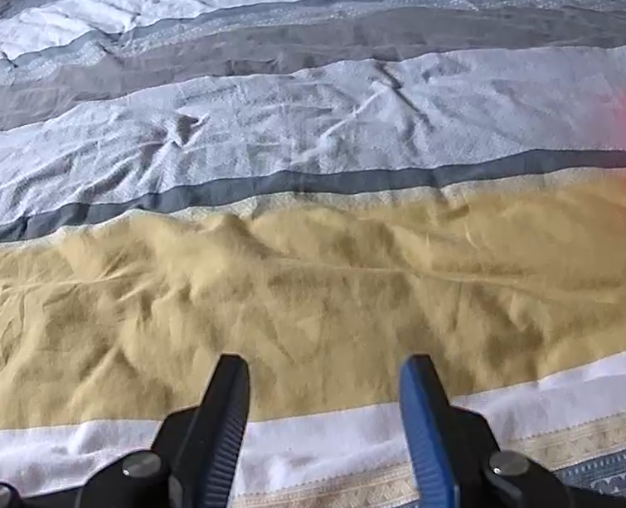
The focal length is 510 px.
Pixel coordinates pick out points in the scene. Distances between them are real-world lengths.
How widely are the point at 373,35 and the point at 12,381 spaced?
0.508 meters

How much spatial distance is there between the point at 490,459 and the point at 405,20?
0.603 metres

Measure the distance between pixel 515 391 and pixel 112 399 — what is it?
0.224 meters

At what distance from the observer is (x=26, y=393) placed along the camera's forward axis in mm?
274

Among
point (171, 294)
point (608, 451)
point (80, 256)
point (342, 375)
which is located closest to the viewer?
point (608, 451)

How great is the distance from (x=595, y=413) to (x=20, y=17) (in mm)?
1186

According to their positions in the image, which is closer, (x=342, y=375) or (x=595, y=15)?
(x=342, y=375)

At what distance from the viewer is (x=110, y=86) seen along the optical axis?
1.775 ft

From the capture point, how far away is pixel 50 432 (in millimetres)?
255

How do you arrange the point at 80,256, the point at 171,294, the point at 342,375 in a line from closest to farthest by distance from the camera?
1. the point at 342,375
2. the point at 171,294
3. the point at 80,256

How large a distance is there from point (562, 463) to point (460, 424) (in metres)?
0.158

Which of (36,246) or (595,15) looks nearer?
(36,246)

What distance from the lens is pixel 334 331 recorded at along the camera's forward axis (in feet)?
0.910

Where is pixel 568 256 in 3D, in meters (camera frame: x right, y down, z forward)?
(0.166, 0.003, 0.303)

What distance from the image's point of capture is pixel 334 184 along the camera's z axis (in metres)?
0.377

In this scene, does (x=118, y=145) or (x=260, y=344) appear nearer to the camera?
(x=260, y=344)

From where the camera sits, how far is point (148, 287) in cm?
31.9

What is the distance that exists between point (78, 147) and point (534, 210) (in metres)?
0.407

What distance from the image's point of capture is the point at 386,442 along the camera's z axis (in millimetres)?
235

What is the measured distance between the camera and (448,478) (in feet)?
0.251

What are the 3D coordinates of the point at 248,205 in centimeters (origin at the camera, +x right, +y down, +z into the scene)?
(-4.7, -3.5, 36.8)

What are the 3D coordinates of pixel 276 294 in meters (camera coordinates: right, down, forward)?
(-0.021, 0.024, 0.299)

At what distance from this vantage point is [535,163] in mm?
367
